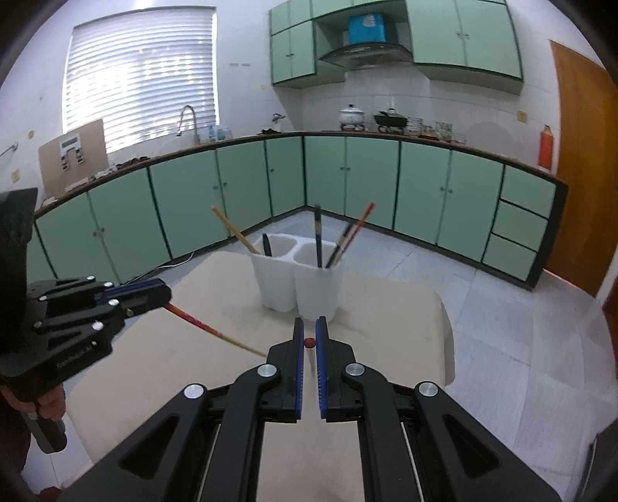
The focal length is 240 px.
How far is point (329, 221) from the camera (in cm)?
210.0
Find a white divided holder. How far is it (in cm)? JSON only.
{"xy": [318, 286], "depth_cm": 35.7}
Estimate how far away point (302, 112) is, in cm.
249.3
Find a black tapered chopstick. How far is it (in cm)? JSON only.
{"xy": [335, 251], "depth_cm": 31.0}
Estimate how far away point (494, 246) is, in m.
1.215
